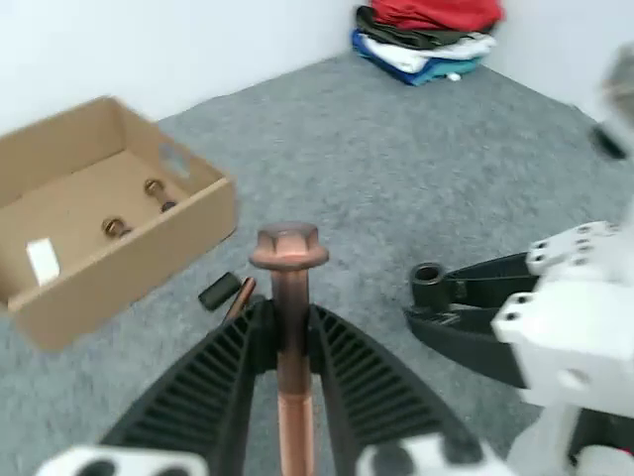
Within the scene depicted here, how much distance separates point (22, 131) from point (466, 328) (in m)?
0.42

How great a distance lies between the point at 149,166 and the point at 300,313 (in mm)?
411

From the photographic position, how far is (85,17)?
0.44m

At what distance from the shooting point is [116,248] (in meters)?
0.32

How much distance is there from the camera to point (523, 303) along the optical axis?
17.0 cm

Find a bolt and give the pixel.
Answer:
(288, 251)

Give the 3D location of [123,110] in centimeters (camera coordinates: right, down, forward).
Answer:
(-19.4, -12.9, 45.3)

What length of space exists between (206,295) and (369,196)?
0.689ft

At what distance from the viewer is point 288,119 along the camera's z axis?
571 mm

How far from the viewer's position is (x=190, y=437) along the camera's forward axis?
0.270ft

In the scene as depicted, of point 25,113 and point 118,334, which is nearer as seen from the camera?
point 118,334

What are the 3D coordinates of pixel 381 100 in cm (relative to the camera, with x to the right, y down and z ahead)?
(9.3, -19.1, 62.4)

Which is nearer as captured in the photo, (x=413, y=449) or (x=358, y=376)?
(x=413, y=449)

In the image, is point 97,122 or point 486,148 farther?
point 486,148

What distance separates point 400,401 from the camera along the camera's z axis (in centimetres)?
8.7

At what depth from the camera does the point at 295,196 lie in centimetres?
47.3

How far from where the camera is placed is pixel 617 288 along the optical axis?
149 millimetres

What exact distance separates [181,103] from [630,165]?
57.4cm
